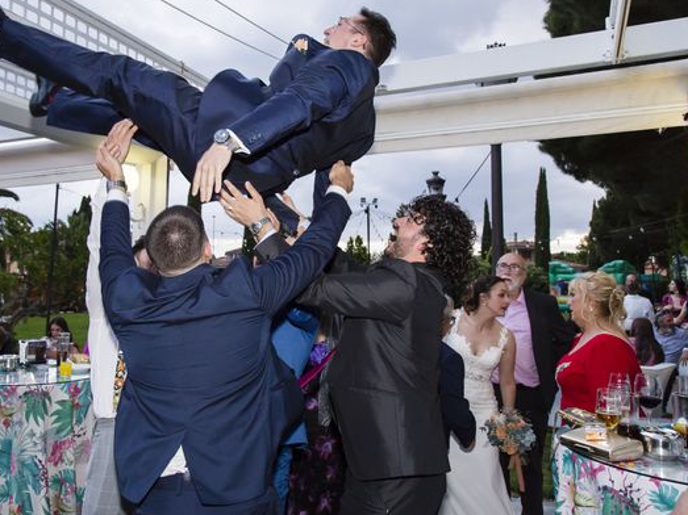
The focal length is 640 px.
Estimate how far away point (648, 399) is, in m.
2.736
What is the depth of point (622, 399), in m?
2.404
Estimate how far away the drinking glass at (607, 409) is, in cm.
242.4
